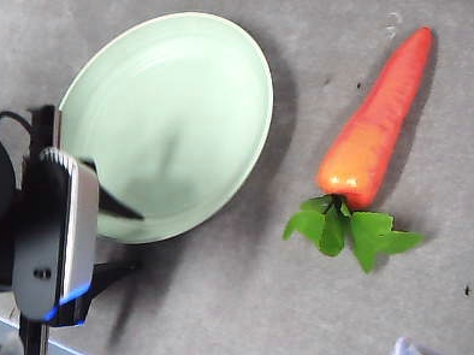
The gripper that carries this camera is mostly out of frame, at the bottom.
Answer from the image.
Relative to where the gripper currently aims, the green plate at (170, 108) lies four centimetres to the left and two centimetres up.
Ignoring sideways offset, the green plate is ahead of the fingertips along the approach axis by thirty-six centimetres.
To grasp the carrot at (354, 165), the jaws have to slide right.
